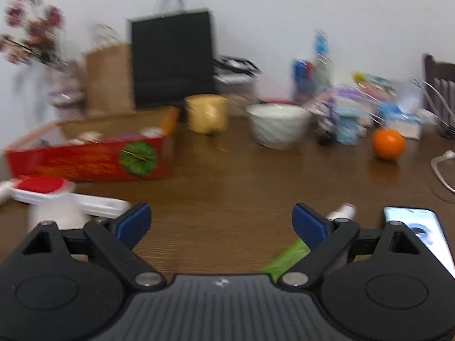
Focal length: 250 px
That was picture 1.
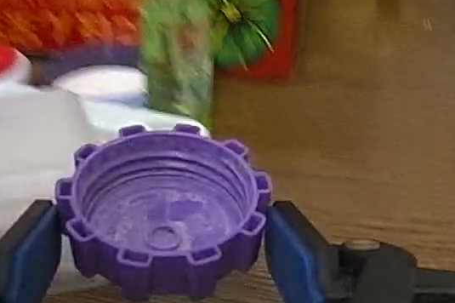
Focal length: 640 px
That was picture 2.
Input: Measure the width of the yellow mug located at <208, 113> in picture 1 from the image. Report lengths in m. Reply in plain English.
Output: The physical width of the yellow mug located at <208, 113> in picture 1 comes out to 0.099 meters.
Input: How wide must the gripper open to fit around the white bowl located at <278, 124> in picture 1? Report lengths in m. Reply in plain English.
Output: The white bowl located at <278, 124> in picture 1 has a width of 0.107 meters.
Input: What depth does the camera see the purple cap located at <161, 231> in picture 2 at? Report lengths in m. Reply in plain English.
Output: The camera sees the purple cap located at <161, 231> in picture 2 at a depth of 0.143 meters.
